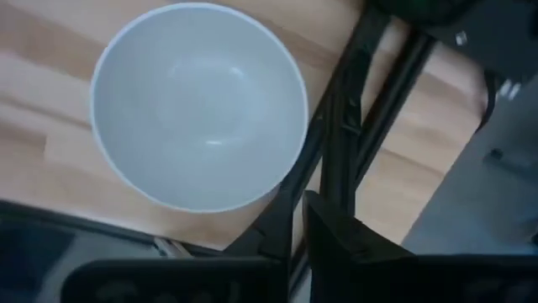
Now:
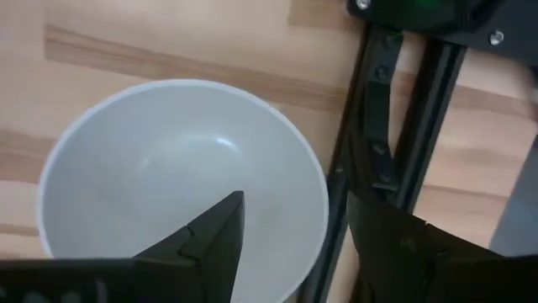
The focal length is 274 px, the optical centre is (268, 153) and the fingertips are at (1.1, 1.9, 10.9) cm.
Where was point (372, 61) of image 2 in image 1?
[361, 33]
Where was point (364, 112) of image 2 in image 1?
[348, 74]
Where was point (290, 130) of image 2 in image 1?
[292, 67]
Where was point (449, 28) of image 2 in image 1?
[427, 21]
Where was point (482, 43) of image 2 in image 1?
[449, 38]
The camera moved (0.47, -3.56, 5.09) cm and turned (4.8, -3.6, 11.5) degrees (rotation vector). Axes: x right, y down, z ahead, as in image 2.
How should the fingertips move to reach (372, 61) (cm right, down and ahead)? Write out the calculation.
Match in image 1: (361, 33)
Lens distortion: small
Corrected for the turn = (361, 33) rotated by (-4.8, 3.6, -11.5) degrees = (353, 40)
Disparity in y = 40 − 61 = -21 px
Pixels from centre = 40 − 153 = -113 px
Depth = (focal length × move down − pixels from centre × move ahead) / disparity = (274 × (-3.56) − (-113) × 5.09) / (-21) = (-975.44 − (-575.17)) / (-21) = -400.27 / (-21) = 19.1 cm
Right of the camera = (x − centre x) × depth / focal length = (372 − 268) × 19.1 / 274 = 7.2 cm
Down from the camera = (y − centre y) × depth / focal length = (61 − 153) × 19.1 / 274 = -6.4 cm
From the fingertips = (right, down, depth) − fingertips = (7.2, -6.4, 19.1) − (1.1, 1.9, 10.9) = (6.1, -8.3, 8.2) cm
Between the fingers? no
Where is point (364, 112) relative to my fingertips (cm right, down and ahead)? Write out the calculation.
Match in image 1: (348, 74)
Lens distortion: small
Corrected for the turn = (348, 74) rotated by (-4.8, 3.6, -11.5) degrees = (350, 81)
Disparity in y = 81 − 112 = -31 px
Pixels from centre = 81 − 153 = -72 px
Depth = (focal length × move down − pixels from centre × move ahead) / disparity = (274 × (-3.56) − (-72) × 5.09) / (-31) = (-975.44 − (-366.48)) / (-31) = -608.96 / (-31) = 19.6 cm
Right of the camera = (x − centre x) × depth / focal length = (364 − 268) × 19.6 / 274 = 6.9 cm
Down from the camera = (y − centre y) × depth / focal length = (112 − 153) × 19.6 / 274 = -2.9 cm
From the fingertips = (right, down, depth) − fingertips = (6.9, -2.9, 19.6) − (1.1, 1.9, 10.9) = (5.8, -4.8, 8.7) cm
Between the fingers? no
